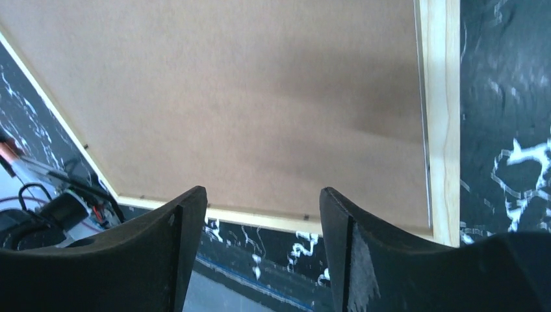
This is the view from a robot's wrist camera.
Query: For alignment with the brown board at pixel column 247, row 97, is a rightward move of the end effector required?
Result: no
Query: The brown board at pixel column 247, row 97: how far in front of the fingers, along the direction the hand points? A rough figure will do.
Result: 9 cm
